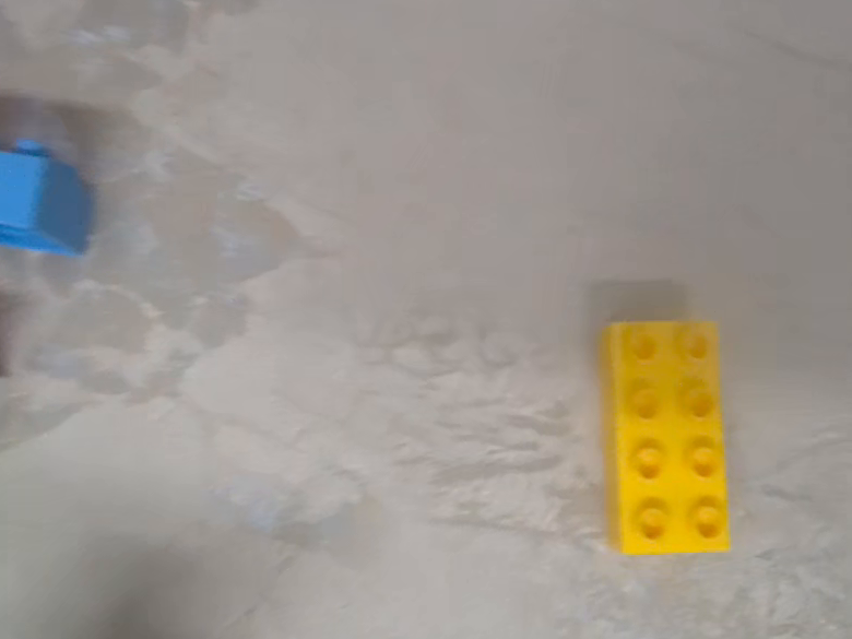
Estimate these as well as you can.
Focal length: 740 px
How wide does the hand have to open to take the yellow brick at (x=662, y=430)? around 3.5 cm
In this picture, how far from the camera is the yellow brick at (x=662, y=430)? around 22.2 cm
